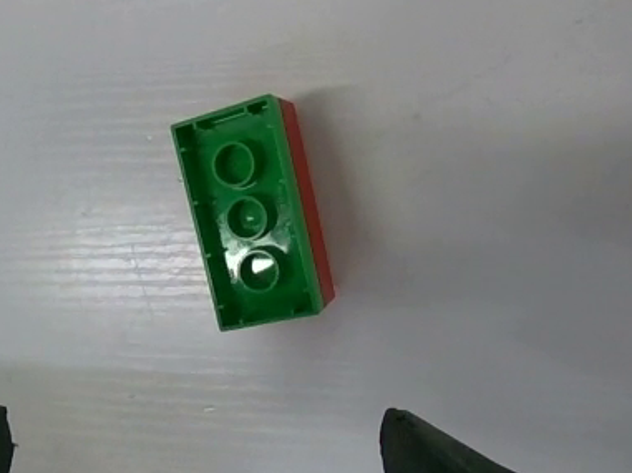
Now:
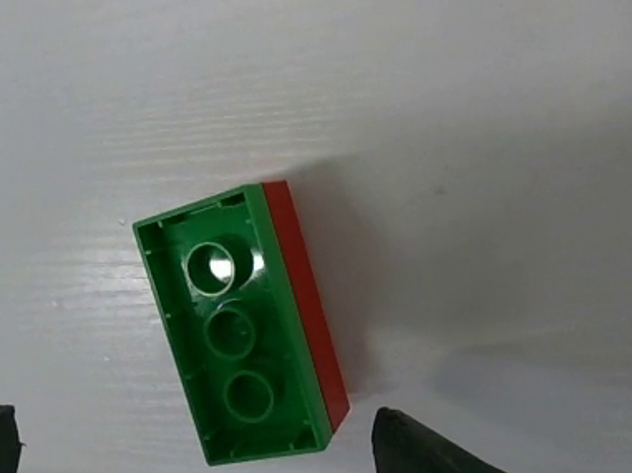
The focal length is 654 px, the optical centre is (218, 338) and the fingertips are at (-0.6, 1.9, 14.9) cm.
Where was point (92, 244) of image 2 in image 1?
[120, 156]
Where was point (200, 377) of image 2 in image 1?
[218, 255]
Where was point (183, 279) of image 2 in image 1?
[210, 173]
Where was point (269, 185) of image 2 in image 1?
[283, 102]
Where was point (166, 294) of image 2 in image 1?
[195, 186]
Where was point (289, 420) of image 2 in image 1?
[291, 290]
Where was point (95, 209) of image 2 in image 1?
[127, 126]
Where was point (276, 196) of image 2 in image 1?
[287, 113]
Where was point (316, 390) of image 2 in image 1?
[313, 269]
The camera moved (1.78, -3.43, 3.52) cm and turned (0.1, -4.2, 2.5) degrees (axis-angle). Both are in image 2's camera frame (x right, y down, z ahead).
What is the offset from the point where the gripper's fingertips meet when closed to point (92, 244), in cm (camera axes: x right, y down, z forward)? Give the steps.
In image 1: (120, 156)
Lens distortion: small
With the camera's turn undone = (120, 156) rotated by (-0.1, 4.2, -2.5) degrees = (161, 162)
Parallax in y = 162 - 244 = -82 px
Pixels from centre = 162 - 338 = -176 px
Depth = (focal length * move down - pixels from centre * move ahead) / parallax = (654 * (-3.43) - (-176) * 3.52) / (-82) = (-2243.22 - (-619.52)) / (-82) = -1623.7 / (-82) = 19.8 cm
Right of the camera = (x - centre x) * depth / focal length = (92 - 218) * 19.8 / 654 = -3.8 cm
Down from the camera = (y - centre y) * depth / focal length = (244 - 338) * 19.8 / 654 = -2.8 cm
Offset = (right, down, depth) - fingertips = (-3.8, -2.8, 19.8) - (-0.6, 1.9, 14.9) = (-3.2, -4.7, 4.9) cm
Between the fingers? no
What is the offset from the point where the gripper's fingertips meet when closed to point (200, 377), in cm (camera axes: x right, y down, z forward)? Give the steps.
In image 1: (218, 255)
Lens distortion: small
With the camera's turn undone = (218, 255) rotated by (-0.1, 4.2, -2.5) degrees = (262, 255)
Parallax in y = 255 - 377 = -122 px
Pixels from centre = 255 - 338 = -83 px
Depth = (focal length * move down - pixels from centre * move ahead) / parallax = (654 * (-3.43) - (-83) * 3.52) / (-122) = (-2243.22 - (-292.16)) / (-122) = -1951.06 / (-122) = 16.0 cm
Right of the camera = (x - centre x) * depth / focal length = (200 - 218) * 16.0 / 654 = -0.4 cm
Down from the camera = (y - centre y) * depth / focal length = (377 - 338) * 16.0 / 654 = 1.0 cm
Offset = (right, down, depth) - fingertips = (-0.4, 1.0, 16.0) - (-0.6, 1.9, 14.9) = (0.2, -0.9, 1.1) cm
Between the fingers? maybe
